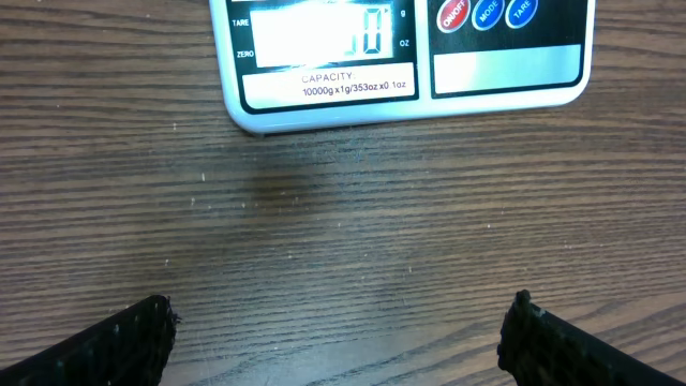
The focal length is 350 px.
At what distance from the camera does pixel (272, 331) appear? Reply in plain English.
Roughly 15.2cm.

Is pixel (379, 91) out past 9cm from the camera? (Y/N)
Y

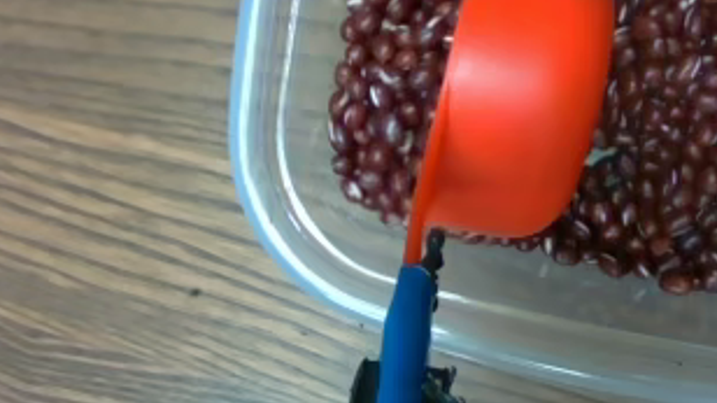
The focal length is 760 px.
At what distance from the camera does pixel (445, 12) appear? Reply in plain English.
Roughly 16.7cm.

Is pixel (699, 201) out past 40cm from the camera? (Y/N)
N

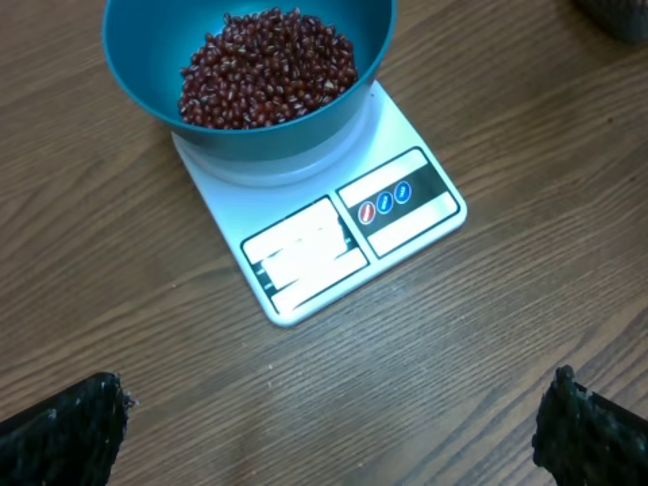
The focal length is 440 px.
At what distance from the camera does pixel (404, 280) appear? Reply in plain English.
Roughly 29.6cm.

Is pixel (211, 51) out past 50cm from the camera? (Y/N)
N

